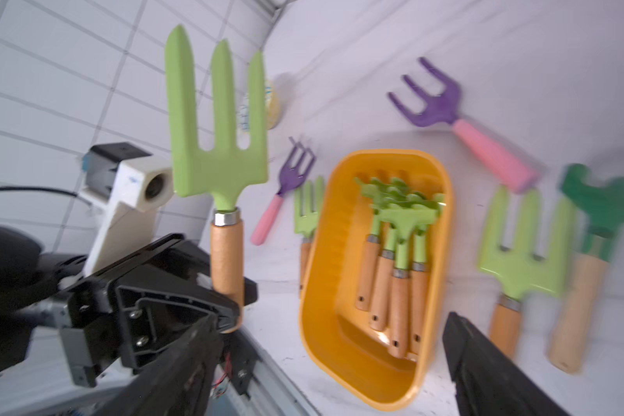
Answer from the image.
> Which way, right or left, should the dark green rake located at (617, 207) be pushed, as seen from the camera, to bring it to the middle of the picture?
left
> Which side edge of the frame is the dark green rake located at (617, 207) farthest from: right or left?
left
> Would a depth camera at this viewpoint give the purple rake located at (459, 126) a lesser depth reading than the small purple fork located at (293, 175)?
yes
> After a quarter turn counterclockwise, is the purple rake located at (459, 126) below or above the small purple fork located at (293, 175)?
above
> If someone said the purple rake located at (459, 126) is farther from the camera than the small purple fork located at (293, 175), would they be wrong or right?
wrong
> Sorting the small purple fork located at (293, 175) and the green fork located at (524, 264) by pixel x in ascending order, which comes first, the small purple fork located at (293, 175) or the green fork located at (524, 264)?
the small purple fork
